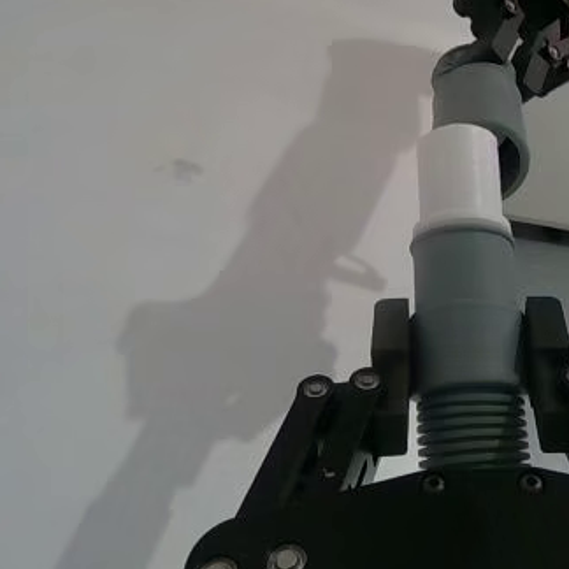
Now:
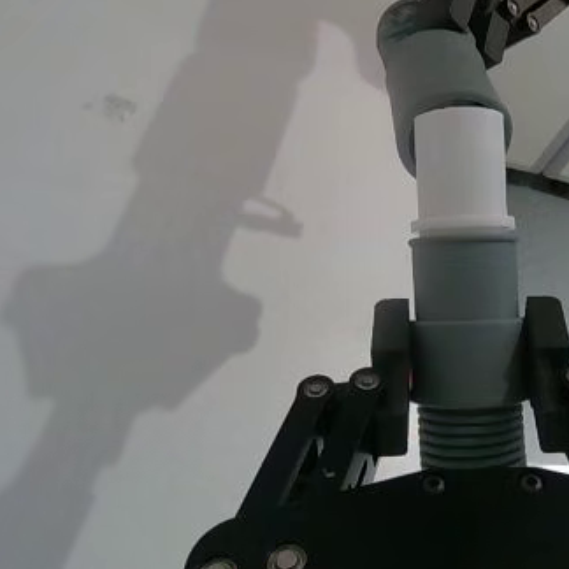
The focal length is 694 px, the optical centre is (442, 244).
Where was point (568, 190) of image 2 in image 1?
out of view
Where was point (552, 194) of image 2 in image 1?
out of view
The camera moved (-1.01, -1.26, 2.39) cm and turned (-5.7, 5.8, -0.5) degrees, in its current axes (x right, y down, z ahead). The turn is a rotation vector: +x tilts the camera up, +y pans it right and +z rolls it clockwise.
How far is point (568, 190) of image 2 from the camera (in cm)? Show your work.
In image 1: out of view, so can't triangulate
Depth by eye ~ 123.9 cm
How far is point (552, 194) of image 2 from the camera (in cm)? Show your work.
In image 1: out of view, so can't triangulate
Depth by eye ~ 121.5 cm
